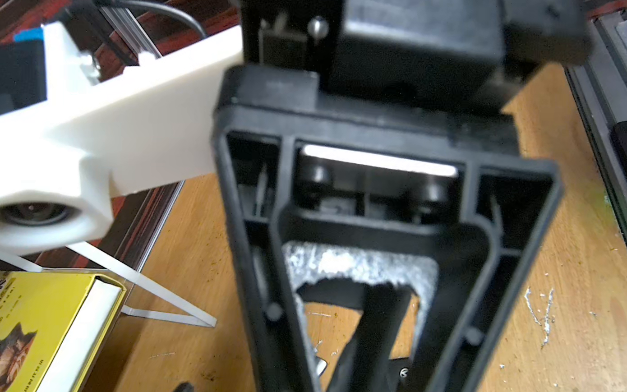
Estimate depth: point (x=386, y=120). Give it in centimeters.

5.9

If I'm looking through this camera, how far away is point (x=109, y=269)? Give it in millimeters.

287

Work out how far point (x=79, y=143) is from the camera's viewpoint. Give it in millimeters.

81

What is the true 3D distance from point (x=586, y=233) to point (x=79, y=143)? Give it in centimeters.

43.8

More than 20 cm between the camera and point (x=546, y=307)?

Yes

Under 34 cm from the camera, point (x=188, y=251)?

No

